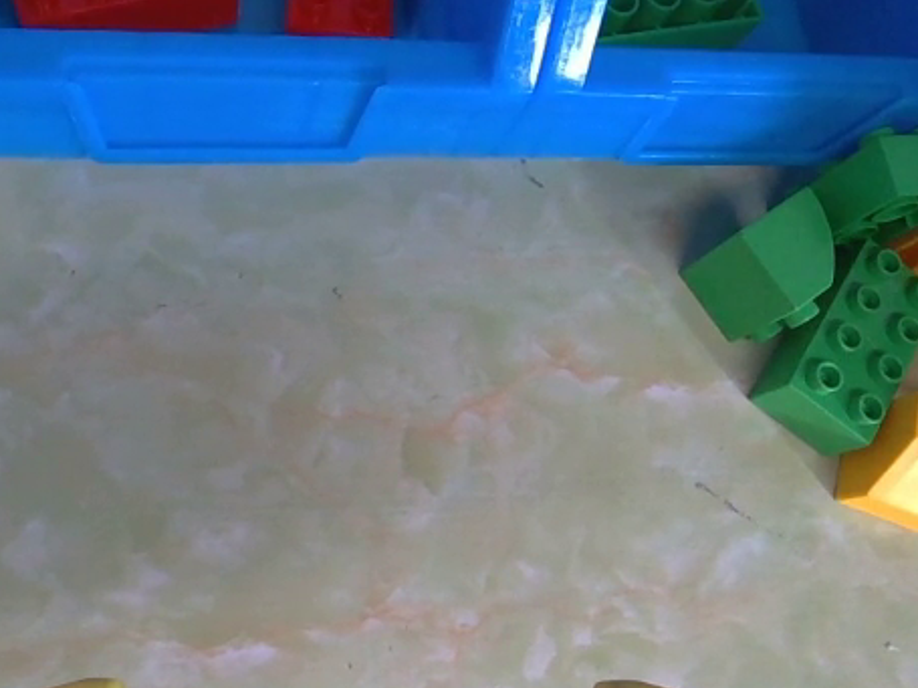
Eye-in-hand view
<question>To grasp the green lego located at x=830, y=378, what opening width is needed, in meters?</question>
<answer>0.033 m or so.</answer>
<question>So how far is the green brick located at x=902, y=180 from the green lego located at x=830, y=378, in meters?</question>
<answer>Around 0.059 m.</answer>
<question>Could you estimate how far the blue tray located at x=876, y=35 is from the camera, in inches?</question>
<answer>Estimated at 10.3 in.</answer>
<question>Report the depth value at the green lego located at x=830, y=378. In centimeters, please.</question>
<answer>I'd say 23.9 cm.</answer>
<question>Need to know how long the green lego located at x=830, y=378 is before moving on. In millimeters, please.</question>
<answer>Probably 65 mm.</answer>
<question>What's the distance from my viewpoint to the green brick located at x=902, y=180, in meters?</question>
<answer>Close to 0.227 m.</answer>
